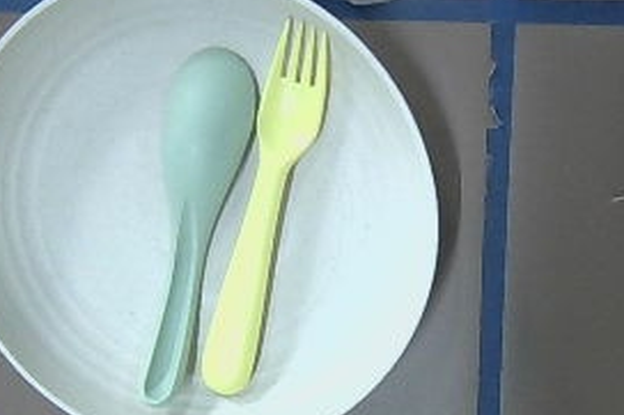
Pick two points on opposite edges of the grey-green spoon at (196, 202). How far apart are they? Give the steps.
Physical size ≈ 15.2 cm
Edge pixels: (162, 407), (222, 49)
Apparent size = √((222 − 162)² + (407 − 49)²) = 363 px
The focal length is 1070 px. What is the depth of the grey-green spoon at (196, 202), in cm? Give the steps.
Depth = focal length × physical size / apparent size = 1070 × 15.2 / 363 = 44.8 cm
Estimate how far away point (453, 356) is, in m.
0.470
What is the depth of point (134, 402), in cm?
46.8
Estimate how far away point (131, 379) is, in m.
0.471
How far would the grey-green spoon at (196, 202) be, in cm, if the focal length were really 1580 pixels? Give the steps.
Depth = focal length × physical size / apparent size = 1580 × 15.2 / 363 = 66.2 cm
